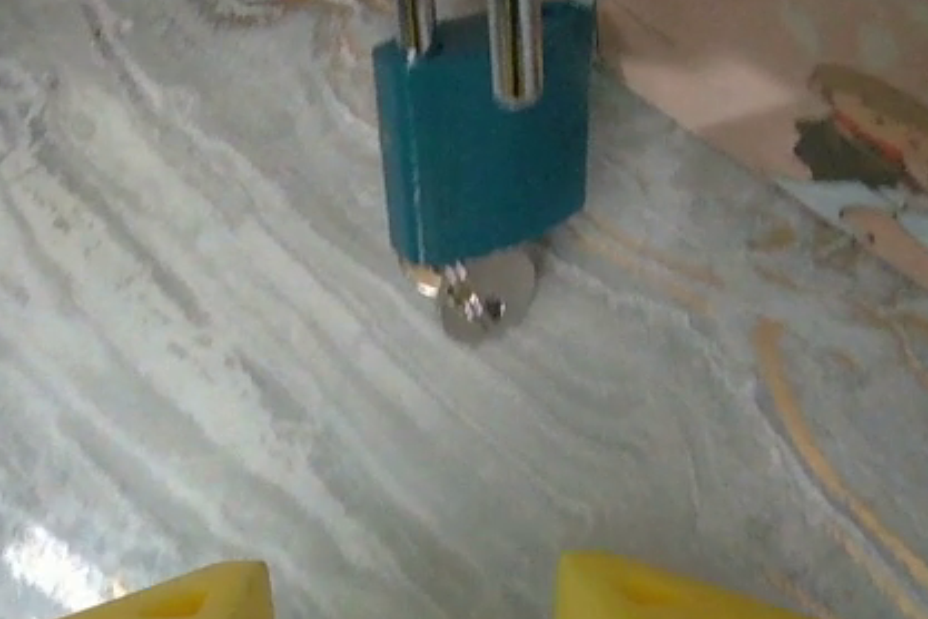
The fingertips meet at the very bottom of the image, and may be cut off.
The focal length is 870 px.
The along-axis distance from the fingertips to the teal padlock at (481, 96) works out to 2.1cm.
